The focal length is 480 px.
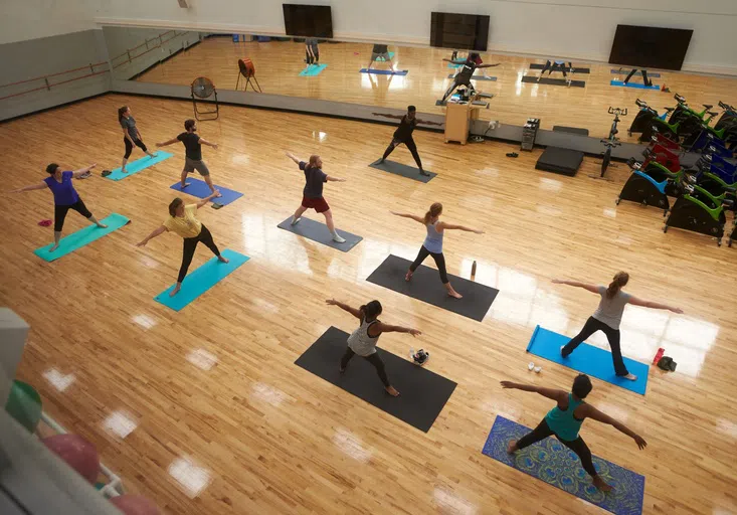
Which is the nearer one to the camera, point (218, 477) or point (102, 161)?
point (218, 477)

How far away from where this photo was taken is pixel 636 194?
8.00 metres

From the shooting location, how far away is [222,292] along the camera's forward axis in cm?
616

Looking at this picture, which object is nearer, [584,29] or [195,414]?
[195,414]

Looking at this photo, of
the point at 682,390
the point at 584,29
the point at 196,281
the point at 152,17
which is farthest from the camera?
the point at 152,17

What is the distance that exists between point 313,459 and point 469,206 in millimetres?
5112

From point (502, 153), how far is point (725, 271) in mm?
4649

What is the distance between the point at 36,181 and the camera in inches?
350

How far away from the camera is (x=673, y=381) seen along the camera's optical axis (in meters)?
4.91

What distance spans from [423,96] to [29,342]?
9.07 m

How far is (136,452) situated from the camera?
4195 mm

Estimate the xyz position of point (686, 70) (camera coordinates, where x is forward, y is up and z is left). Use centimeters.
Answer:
(775, 300, -512)

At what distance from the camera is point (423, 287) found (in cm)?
623

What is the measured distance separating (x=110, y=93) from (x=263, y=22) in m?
6.43

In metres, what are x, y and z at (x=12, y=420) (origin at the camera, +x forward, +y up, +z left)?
(0.69, -0.23, 0.51)

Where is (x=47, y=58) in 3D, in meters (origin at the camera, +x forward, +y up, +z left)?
(12.48, 5.15, 8.32)

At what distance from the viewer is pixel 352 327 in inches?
221

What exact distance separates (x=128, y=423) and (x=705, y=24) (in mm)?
9553

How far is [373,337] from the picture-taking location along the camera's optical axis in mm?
4359

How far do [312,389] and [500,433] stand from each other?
6.04ft

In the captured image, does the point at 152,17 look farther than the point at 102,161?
Yes

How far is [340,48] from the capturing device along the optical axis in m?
11.3

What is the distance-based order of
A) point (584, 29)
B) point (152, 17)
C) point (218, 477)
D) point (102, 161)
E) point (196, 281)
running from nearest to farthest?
point (218, 477) < point (196, 281) < point (584, 29) < point (102, 161) < point (152, 17)
